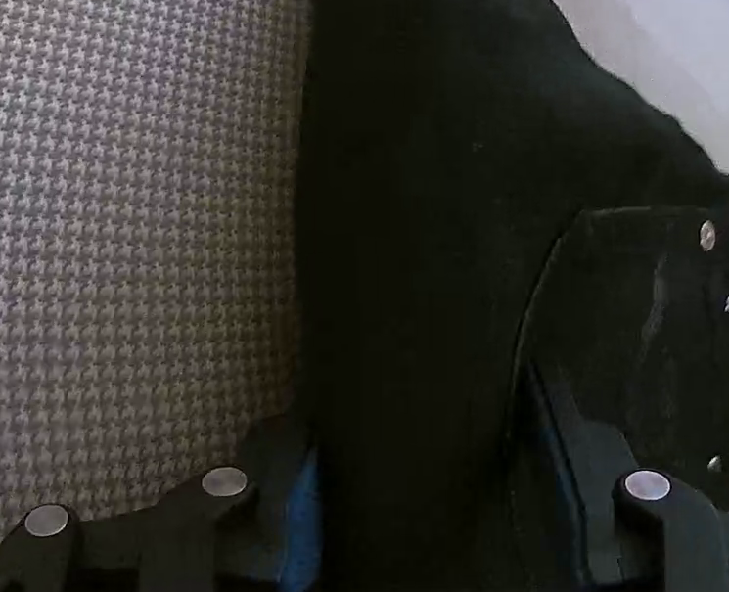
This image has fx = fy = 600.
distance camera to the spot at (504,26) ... 5 in
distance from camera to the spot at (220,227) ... 5 in
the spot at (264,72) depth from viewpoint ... 5 in
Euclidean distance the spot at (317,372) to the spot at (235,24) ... 3 in
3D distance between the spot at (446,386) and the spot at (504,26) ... 3 in
